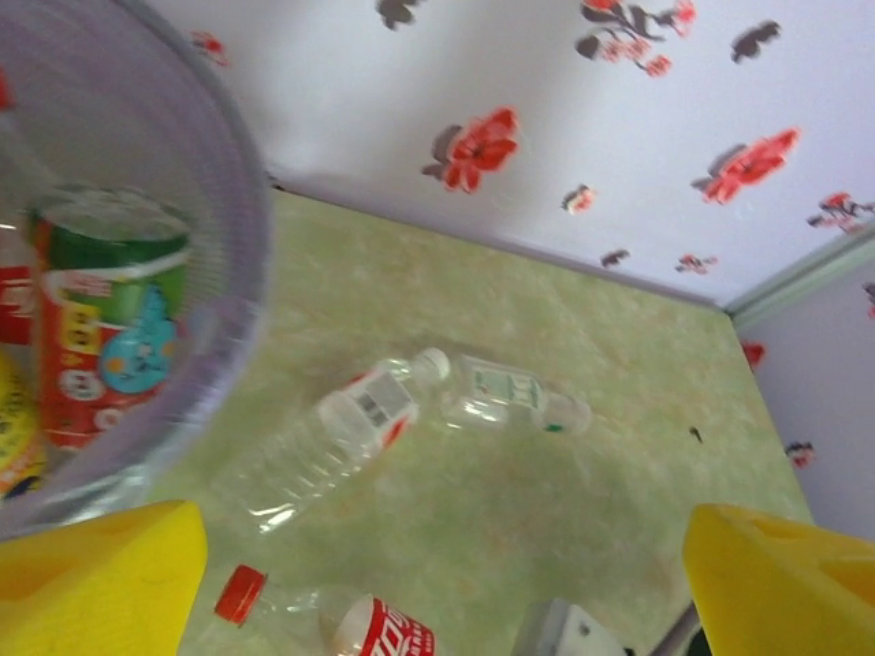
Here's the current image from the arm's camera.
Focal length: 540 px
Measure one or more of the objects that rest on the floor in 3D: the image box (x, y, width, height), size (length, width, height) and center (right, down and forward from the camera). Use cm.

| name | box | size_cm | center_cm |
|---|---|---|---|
| clear plastic bottle | [211, 348, 239, 186] | [21.3, 6.2, 6.2] | [-6.9, 8.2, 44.0] |
| clear plastic bottle | [440, 355, 152, 80] | [16.2, 4.2, 5.9] | [7.6, 7.9, 53.3] |

